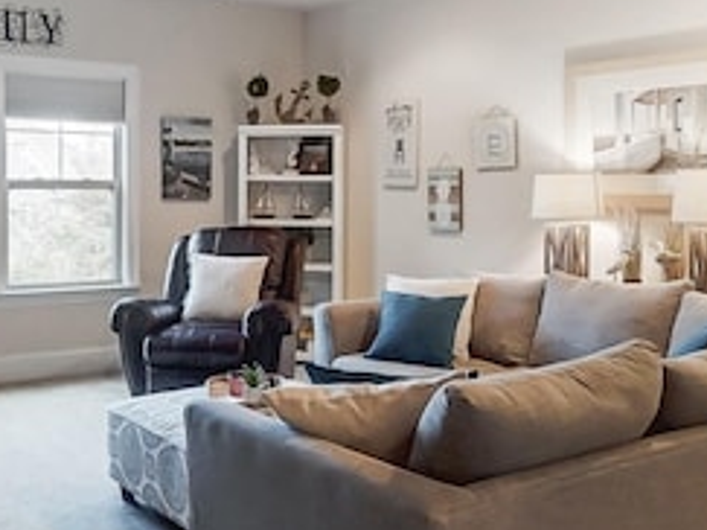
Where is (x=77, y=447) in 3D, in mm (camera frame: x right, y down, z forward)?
(-1392, 908, 4507)

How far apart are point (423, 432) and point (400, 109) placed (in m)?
4.64

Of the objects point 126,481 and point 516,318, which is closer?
point 126,481

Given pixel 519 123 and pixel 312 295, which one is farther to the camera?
pixel 312 295

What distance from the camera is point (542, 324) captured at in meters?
4.66

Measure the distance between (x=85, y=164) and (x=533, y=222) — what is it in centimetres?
304

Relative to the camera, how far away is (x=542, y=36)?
548 cm

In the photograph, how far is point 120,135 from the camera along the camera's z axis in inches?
250

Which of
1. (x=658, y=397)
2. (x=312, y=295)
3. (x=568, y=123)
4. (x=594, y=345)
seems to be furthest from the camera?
(x=312, y=295)

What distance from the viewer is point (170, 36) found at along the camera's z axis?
6477 mm

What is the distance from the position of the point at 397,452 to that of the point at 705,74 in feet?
10.8

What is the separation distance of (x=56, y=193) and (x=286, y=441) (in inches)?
177

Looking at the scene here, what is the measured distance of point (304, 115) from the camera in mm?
6911

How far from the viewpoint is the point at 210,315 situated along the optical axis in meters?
5.27

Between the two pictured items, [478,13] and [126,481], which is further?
[478,13]

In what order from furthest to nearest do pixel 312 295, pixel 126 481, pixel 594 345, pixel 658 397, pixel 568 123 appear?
pixel 312 295 → pixel 568 123 → pixel 594 345 → pixel 126 481 → pixel 658 397

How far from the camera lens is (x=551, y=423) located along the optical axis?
2.01 meters

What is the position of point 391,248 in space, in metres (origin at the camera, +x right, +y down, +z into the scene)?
(0.24, -0.12, 6.57)

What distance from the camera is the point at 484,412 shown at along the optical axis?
6.26 feet

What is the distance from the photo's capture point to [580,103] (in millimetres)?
5278

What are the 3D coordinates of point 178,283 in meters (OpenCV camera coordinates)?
(-1.12, 0.12, 5.71)

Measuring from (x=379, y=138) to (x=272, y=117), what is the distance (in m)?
0.91

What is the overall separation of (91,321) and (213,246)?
1.24 metres
